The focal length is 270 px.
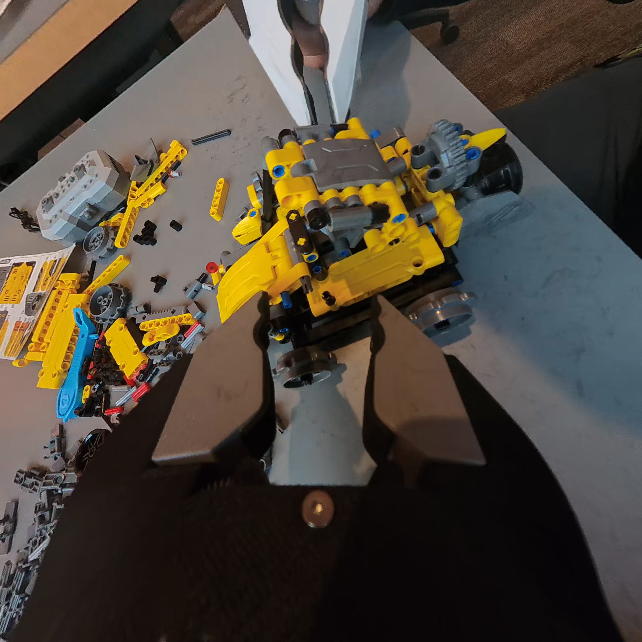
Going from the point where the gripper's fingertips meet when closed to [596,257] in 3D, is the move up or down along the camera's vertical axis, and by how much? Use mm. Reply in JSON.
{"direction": "up", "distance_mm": 19}

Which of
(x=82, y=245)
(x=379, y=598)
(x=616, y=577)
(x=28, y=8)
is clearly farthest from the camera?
(x=28, y=8)

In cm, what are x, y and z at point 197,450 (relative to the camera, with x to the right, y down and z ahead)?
(-2.9, 3.0, 6.3)

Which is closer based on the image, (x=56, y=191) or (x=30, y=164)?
(x=56, y=191)

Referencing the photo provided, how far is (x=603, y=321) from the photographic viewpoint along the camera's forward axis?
0.446ft

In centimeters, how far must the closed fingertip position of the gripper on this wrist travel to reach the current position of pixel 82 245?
28.6

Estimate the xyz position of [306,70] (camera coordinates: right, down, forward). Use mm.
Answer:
(-14, -244, 262)

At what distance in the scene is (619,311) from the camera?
0.443 ft

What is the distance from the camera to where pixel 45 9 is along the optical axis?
30.9 cm

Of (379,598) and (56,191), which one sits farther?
(56,191)

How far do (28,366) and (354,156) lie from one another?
15.00 inches

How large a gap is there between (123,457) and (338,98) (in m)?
0.184

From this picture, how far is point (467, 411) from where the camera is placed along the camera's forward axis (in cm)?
7.2

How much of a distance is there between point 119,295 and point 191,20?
98.26 inches

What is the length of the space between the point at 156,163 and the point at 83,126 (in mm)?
223

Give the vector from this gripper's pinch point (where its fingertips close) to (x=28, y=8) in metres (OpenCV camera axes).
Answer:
(-0.358, -0.369, 0.178)

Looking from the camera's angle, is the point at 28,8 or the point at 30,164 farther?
the point at 30,164

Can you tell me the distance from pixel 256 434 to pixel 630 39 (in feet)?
4.938

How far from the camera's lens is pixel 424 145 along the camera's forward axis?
0.391 feet

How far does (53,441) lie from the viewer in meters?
0.232

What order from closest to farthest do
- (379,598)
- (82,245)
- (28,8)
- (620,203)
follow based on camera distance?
(379,598) < (620,203) < (82,245) < (28,8)

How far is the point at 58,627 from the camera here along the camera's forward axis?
0.129 feet

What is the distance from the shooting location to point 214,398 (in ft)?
0.250

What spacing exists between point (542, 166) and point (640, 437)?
0.154 m

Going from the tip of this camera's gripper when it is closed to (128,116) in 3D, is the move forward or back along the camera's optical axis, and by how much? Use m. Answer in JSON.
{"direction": "forward", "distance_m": 0.197}

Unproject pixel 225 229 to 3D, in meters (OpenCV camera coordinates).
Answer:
(-0.086, -0.081, 0.241)

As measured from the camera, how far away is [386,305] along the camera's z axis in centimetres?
11.8
